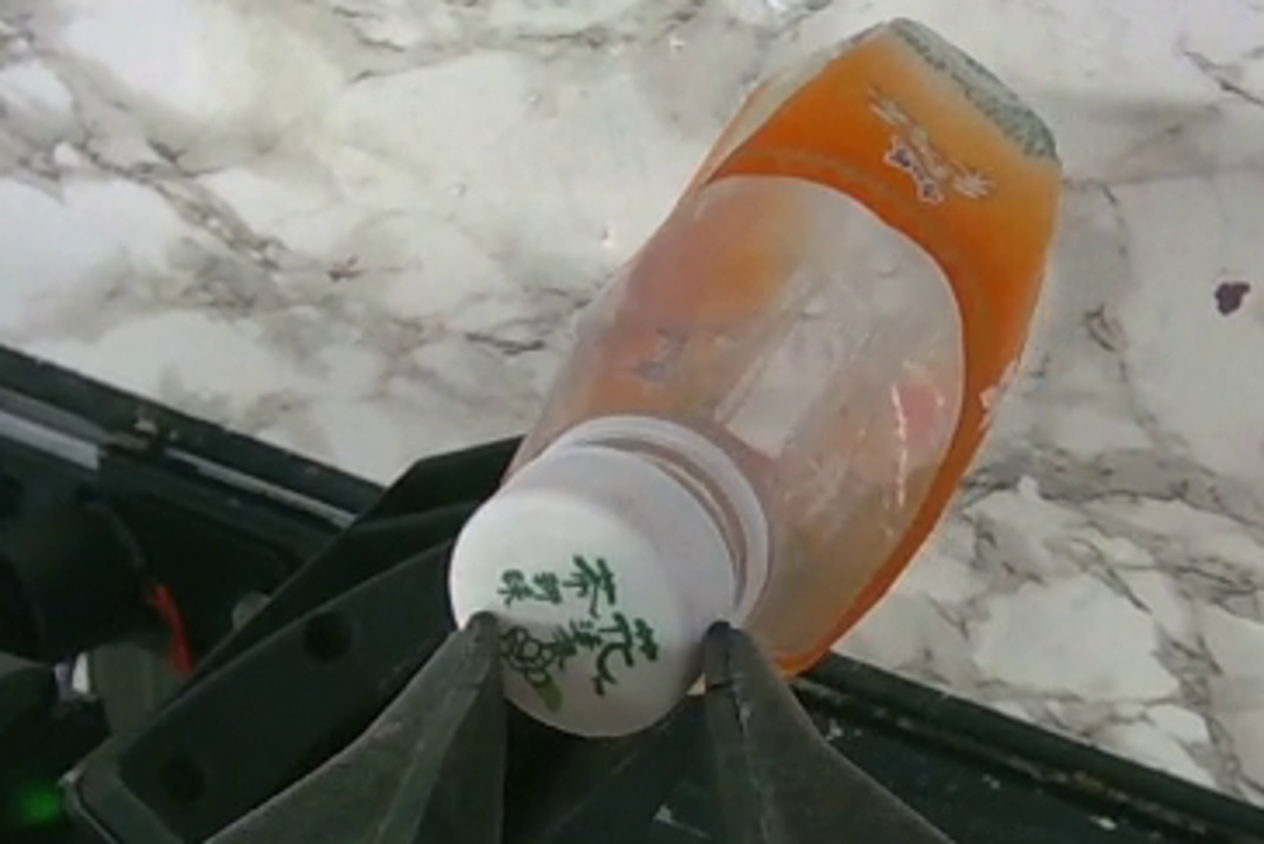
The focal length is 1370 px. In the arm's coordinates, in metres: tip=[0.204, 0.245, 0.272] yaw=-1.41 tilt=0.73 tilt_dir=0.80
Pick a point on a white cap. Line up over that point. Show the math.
White cap: pixel (623, 543)
Going straight down, the gripper lands at: (613, 664)
Gap right in the image ≈ 0.002 m
Gap up in the image ≈ 0.014 m
Image right, in the arm's axes = (cos(yaw), sin(yaw)) = (cos(-1.41), sin(-1.41)) = (0.160, -0.987)
Image up, in the arm's axes = (-sin(yaw), cos(yaw)) = (0.987, 0.160)
Move = gap right × image right + gap up × image up = 0.002 × (0.160, -0.987) + 0.014 × (0.987, 0.160) = (0.014, 0.000) m
Target = tip + move = (0.204, 0.245) + (0.014, 0.000) = (0.218, 0.245) m
Length of the move = √(0.014² + 0.000²) = 0.014 m
Lined up to begin with (within 0.02 m)? 0.014 < 0.02, so yes
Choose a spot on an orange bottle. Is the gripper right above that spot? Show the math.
Orange bottle: pixel (769, 415)
Going straight down, the gripper lands at: (613, 664)
Gap right in the image ≈ 0.001 m
Gap up in the image ≈ 0.019 m
Image right, in the arm's axes = (cos(yaw), sin(yaw)) = (cos(-1.41), sin(-1.41)) = (0.160, -0.987)
Image up, in the arm's axes = (-sin(yaw), cos(yaw)) = (0.987, 0.160)
Move = gap right × image right + gap up × image up = 0.001 × (0.160, -0.987) + 0.019 × (0.987, 0.160) = (0.019, 0.002) m
Target = tip + move = (0.204, 0.245) + (0.019, 0.002) = (0.223, 0.247) m
Length of the move = √(0.019² + 0.002²) = 0.019 m
Lined up (within 0.02 m)? 0.019 < 0.02, so yes
